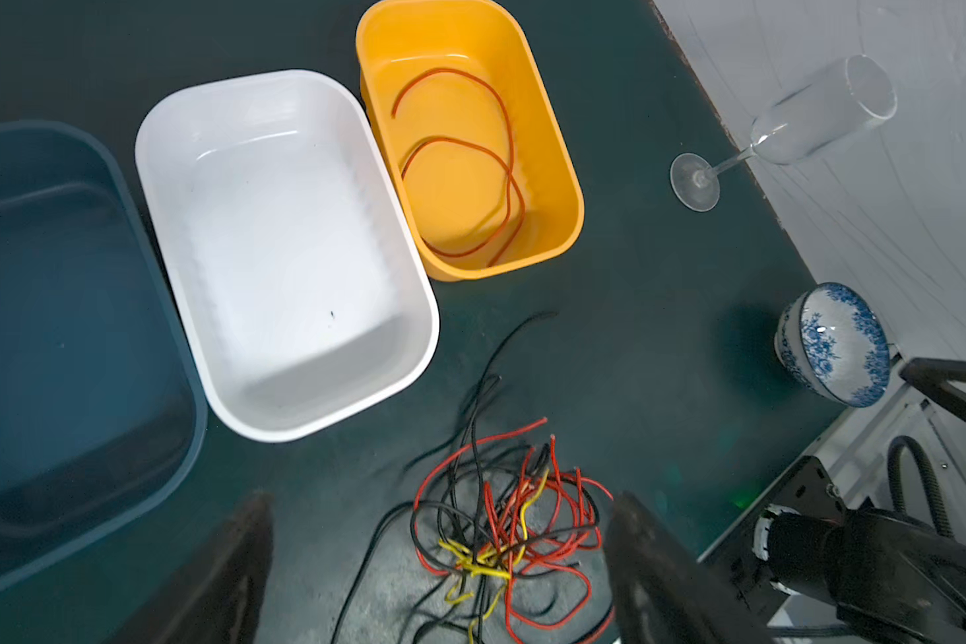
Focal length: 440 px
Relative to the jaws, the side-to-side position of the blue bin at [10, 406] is twenty-eight centimetres left.
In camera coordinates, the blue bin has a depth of thirty centimetres.
